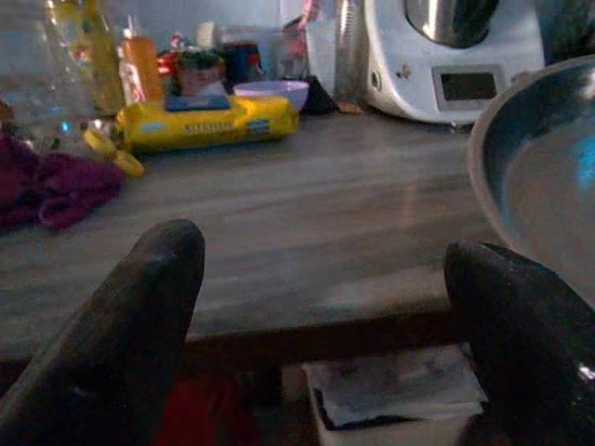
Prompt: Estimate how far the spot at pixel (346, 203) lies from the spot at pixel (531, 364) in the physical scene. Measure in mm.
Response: 292

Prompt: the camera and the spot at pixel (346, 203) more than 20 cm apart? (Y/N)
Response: Y

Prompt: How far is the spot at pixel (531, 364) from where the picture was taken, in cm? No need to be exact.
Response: 7

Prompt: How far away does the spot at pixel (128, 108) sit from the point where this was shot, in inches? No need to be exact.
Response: 19

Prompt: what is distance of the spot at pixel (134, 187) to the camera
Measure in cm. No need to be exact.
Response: 40

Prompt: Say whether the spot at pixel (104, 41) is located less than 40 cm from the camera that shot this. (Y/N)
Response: N

